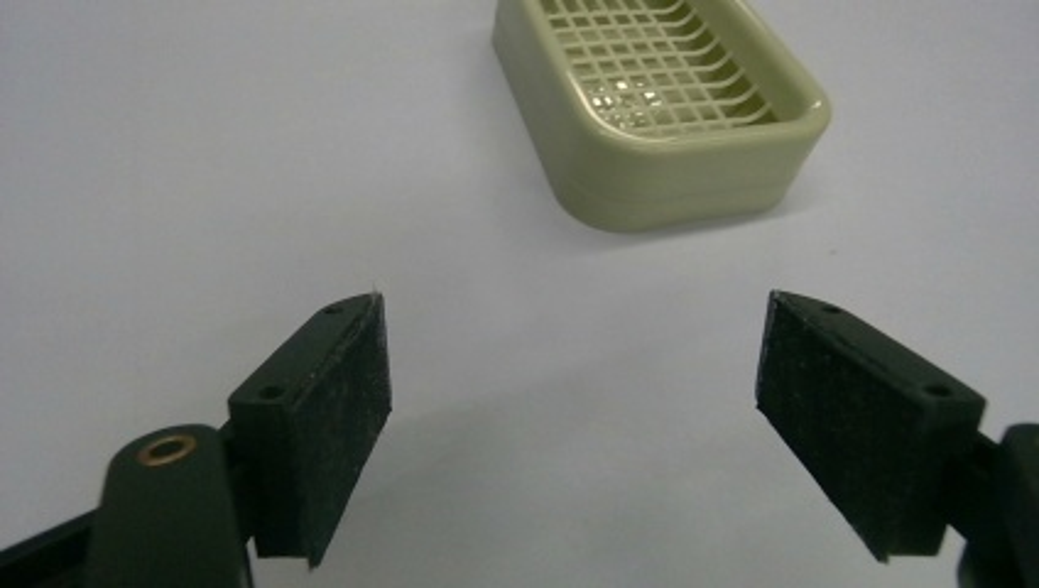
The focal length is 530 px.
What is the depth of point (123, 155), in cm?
16.9
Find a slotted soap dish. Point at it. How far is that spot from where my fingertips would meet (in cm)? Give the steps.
Where the fingertips would meet: pixel (565, 329), depth: about 11.4 cm
Slotted soap dish: pixel (672, 104), depth: about 18.2 cm
Ahead = object depth - fingertip depth = 18.2 - 11.4 = 6.8 cm
Right of the fingertips: about 4.3 cm
Down from the fingertips: about -7.3 cm
Distance = sqrt(ahead^2 + right^2 + down^2) = sqrt(6.8^2 + 4.3^2 + (-7.3)^2) = 10.9 cm
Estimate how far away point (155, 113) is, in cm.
18.0
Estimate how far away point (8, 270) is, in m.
0.142
